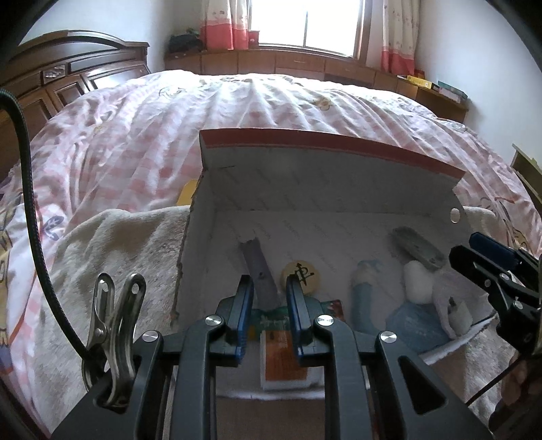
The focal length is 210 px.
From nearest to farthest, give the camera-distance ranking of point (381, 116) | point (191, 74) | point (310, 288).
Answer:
point (310, 288) → point (381, 116) → point (191, 74)

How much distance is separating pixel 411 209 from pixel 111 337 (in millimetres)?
290

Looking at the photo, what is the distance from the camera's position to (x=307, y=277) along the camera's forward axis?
15.7cm

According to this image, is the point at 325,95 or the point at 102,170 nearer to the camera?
the point at 102,170

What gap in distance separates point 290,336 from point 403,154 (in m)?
0.172

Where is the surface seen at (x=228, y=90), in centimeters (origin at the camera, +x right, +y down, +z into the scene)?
(-10.5, -33.5, 42.2)

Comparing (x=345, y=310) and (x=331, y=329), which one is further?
(x=345, y=310)

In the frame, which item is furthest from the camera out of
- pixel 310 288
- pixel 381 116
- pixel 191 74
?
pixel 191 74

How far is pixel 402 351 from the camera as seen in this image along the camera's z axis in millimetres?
56

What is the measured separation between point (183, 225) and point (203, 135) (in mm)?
95

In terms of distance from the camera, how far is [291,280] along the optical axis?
11.2 cm

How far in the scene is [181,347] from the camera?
0.066 m

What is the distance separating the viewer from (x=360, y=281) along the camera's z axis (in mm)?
153

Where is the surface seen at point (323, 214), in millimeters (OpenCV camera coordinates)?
(54, -14, 212)

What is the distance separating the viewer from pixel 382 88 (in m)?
1.768

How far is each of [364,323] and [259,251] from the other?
0.105 meters

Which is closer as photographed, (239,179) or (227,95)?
(239,179)

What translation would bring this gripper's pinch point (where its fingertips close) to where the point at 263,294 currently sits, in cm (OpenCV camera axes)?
(-0.6, 1.6, 1.9)

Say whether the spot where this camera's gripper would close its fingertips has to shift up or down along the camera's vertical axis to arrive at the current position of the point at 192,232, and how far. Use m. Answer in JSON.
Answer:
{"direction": "up", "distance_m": 0.032}

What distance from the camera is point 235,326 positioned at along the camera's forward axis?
0.076 m

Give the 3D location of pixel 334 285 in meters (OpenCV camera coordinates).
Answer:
(0.053, 0.049, 0.166)

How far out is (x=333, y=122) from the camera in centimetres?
33.2

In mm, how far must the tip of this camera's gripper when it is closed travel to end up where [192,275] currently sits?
54

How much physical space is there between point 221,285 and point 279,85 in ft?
1.593

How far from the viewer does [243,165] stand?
16.3cm

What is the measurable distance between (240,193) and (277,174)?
1.57 inches

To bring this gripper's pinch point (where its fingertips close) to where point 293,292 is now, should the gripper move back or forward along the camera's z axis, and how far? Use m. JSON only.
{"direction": "back", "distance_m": 0.030}
